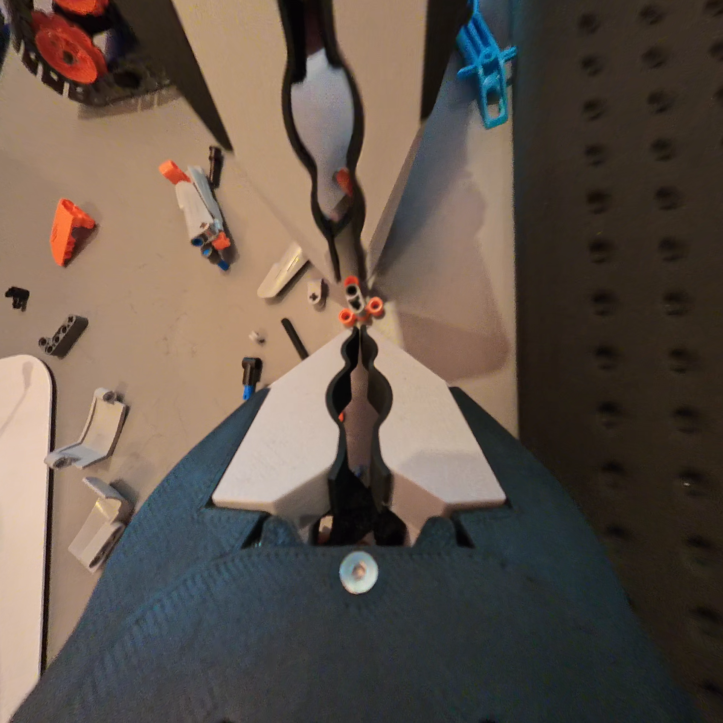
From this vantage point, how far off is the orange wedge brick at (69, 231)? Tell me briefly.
Roughly 0.200 m from the viewpoint.

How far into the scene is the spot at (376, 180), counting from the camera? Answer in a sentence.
The depth is 0.107 m.

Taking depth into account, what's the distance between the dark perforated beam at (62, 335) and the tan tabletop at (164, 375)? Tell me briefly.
~0.077 m

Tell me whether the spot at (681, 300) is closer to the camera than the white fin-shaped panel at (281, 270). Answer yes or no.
Yes

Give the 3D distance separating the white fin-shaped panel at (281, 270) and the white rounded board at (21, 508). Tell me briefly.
Just about 0.219 m.

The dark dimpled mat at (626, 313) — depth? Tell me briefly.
About 0.117 m.

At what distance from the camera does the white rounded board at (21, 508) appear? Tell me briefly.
Roughly 0.187 m from the viewpoint.

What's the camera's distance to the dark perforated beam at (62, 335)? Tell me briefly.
Close to 0.194 m.

